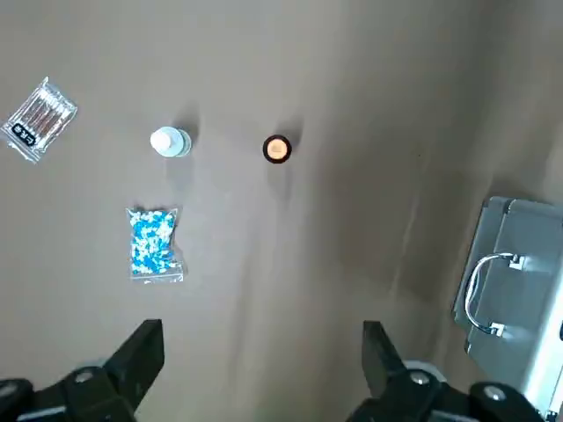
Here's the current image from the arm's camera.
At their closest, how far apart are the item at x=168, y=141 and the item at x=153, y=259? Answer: 9.8cm
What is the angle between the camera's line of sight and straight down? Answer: 9°
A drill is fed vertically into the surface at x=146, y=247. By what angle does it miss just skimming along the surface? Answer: 85°
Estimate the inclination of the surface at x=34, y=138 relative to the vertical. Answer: 90°
